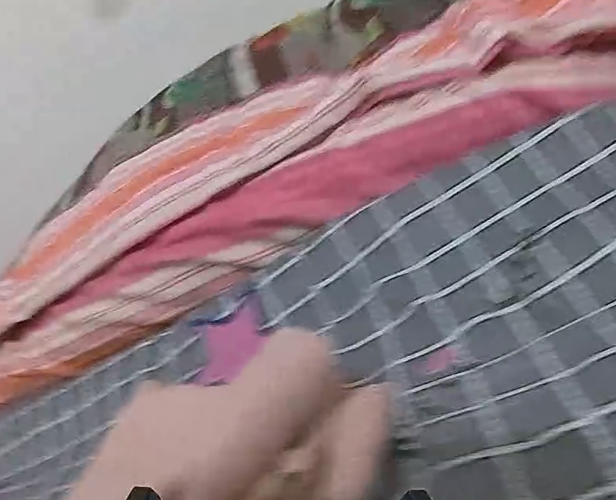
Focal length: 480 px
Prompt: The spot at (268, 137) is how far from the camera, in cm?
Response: 45.6 cm

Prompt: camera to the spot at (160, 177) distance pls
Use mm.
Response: 500 mm

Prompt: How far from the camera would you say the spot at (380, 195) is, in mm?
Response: 414 mm

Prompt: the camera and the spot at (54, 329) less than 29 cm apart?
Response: no

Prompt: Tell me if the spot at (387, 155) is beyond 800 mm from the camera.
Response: no

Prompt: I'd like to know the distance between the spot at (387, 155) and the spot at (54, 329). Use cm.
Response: 44.0 cm

